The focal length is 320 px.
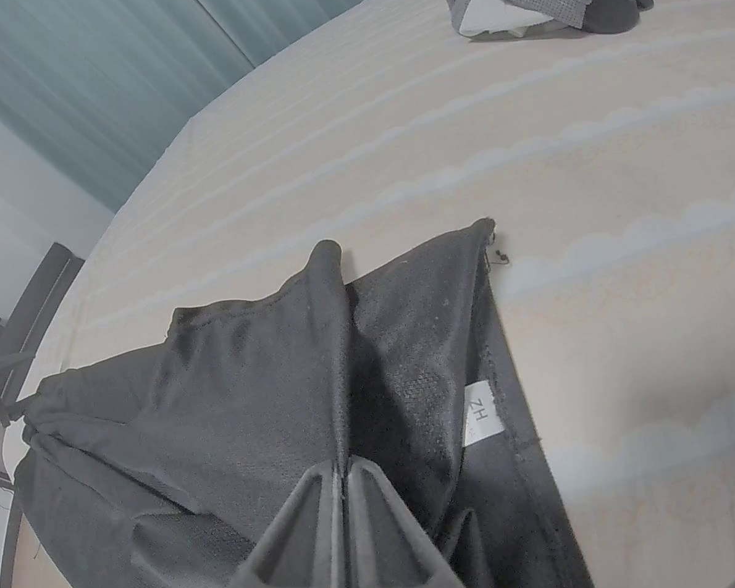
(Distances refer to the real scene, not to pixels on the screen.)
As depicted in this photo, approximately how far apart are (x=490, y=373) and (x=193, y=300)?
0.783 feet

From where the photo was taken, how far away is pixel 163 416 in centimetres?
16.4

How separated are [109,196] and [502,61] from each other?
269.0cm

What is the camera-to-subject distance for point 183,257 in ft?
1.026

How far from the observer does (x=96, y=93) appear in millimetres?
1226

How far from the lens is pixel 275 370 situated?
5.63 inches

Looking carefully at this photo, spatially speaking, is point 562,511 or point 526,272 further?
point 526,272

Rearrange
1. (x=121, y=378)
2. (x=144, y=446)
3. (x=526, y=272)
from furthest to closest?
(x=121, y=378)
(x=144, y=446)
(x=526, y=272)

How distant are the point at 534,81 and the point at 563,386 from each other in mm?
207

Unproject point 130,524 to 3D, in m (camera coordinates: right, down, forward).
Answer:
(-0.132, 0.133, 0.127)

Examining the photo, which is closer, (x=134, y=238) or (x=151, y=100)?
(x=134, y=238)

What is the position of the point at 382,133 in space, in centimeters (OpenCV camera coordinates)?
(1.4, -12.8, 24.1)

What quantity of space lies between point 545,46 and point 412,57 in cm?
14.8

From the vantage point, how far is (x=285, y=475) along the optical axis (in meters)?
0.109

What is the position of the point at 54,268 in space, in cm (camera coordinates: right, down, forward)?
(-200.5, -17.7, 148.9)

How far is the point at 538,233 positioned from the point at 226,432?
170 millimetres

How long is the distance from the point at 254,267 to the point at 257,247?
0.071ft

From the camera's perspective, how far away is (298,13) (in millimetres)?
1046

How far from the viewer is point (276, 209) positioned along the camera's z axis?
0.843 ft

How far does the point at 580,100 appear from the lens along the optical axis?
16.0 centimetres

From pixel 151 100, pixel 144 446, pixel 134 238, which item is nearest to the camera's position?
pixel 144 446

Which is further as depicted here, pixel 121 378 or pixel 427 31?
pixel 427 31

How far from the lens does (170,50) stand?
1113 millimetres
